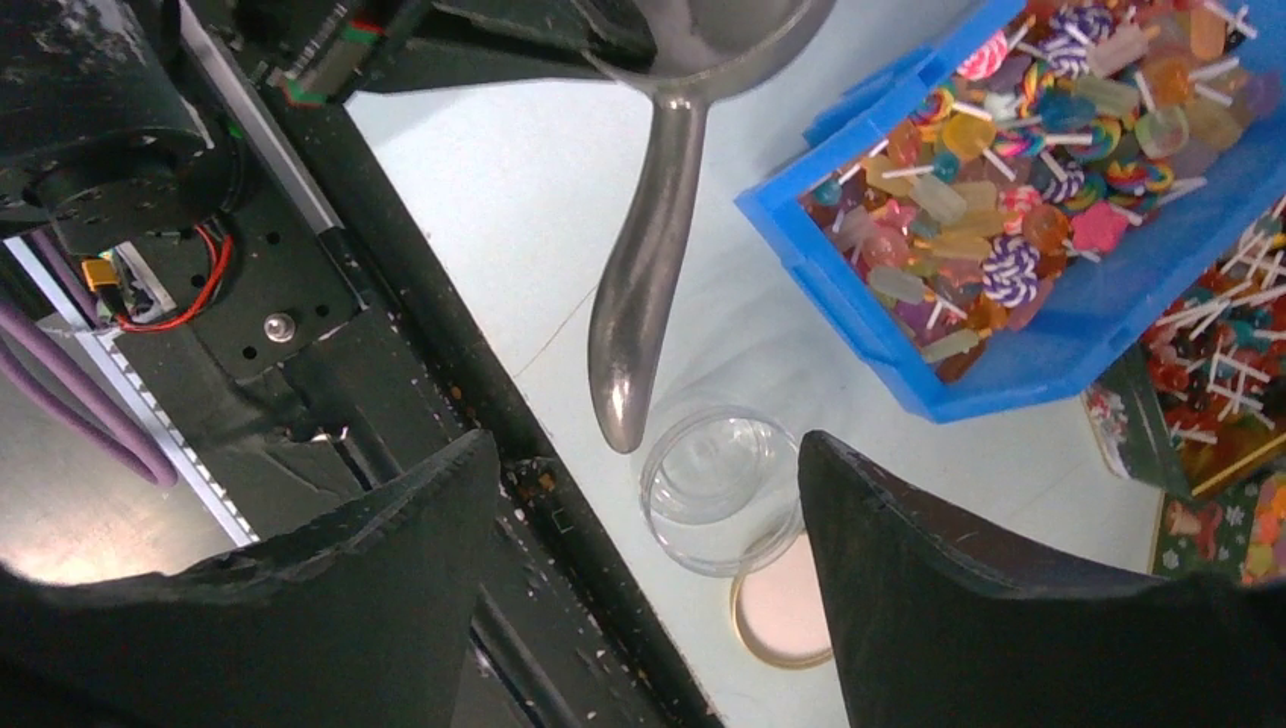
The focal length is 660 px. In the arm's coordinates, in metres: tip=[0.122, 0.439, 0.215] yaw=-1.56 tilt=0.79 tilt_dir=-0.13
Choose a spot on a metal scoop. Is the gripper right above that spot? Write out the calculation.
Metal scoop: at (725, 41)
Spot straight below the gripper: (633, 424)
Error right in the picture ~ 0.024 m
Error up in the picture ~ 0.097 m
Picture right, in the arm's axes = (cos(yaw), sin(yaw)) = (cos(-1.56), sin(-1.56)) = (0.011, -1.000)
Picture up, in the arm's axes = (-sin(yaw), cos(yaw)) = (1.000, 0.011)
Move = error right * picture right + error up * picture up = 0.024 * (0.011, -1.000) + 0.097 * (1.000, 0.011) = (0.097, -0.023) m
Goal = tip + move = (0.122, 0.439) + (0.097, -0.023) = (0.219, 0.416) m
Length of the move = sqrt(0.097**2 + (-0.023)**2) = 0.100 m
Lined up (within 0.02 m)? 0.100 >= 0.02, so no
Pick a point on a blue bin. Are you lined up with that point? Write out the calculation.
Blue bin: at (1042, 363)
Spot straight below the gripper: (633, 424)
Error right in the picture ~ 0.199 m
Error up in the picture ~ 0.003 m
Picture right, in the arm's axes = (cos(yaw), sin(yaw)) = (cos(-1.56), sin(-1.56)) = (0.011, -1.000)
Picture up, in the arm's axes = (-sin(yaw), cos(yaw)) = (1.000, 0.011)
Move = error right * picture right + error up * picture up = 0.199 * (0.011, -1.000) + 0.003 * (1.000, 0.011) = (0.005, -0.199) m
Goal = tip + move = (0.122, 0.439) + (0.005, -0.199) = (0.127, 0.240) m
Length of the move = sqrt(0.005**2 + (-0.199)**2) = 0.199 m
Lined up (within 0.02 m)? 0.199 >= 0.02, so no
